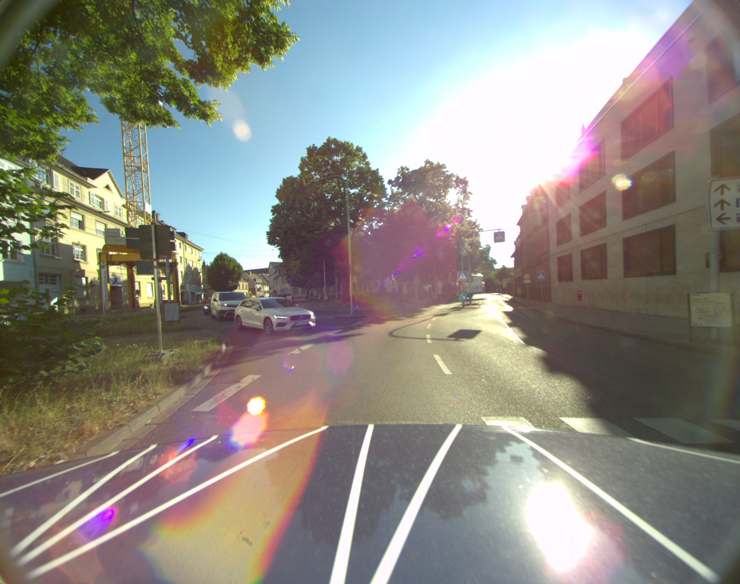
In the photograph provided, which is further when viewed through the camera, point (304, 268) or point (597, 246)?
point (304, 268)

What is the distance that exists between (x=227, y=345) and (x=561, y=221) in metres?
25.2

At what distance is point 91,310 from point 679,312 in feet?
156

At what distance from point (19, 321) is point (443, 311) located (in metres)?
20.2

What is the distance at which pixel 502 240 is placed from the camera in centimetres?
2019

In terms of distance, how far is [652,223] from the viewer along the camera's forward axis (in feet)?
38.5

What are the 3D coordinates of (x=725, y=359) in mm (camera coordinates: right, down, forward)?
(8286, 1515, 6083)

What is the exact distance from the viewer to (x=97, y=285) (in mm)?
30005

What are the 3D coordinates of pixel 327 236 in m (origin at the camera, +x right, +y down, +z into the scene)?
(-3.85, -5.18, 22.95)

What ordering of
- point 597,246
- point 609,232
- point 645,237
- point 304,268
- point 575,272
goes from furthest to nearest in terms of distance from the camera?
point 304,268
point 575,272
point 597,246
point 609,232
point 645,237

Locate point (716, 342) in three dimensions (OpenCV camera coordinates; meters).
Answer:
(9.57, 1.31, 7.20)

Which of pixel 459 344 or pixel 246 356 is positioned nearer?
pixel 246 356

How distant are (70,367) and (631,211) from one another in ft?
68.6

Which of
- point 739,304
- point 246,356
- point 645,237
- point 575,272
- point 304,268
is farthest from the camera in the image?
point 304,268

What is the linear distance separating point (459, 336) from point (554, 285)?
19.1 m

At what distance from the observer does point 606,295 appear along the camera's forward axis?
15.1 meters

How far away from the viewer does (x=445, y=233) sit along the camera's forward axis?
25298 mm

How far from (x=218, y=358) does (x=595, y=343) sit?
1102cm

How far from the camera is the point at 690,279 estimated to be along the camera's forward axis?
10060 mm

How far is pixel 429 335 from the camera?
9.96 m

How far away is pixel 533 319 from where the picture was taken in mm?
14738

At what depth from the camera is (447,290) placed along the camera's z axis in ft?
164

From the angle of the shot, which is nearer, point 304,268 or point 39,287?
point 39,287
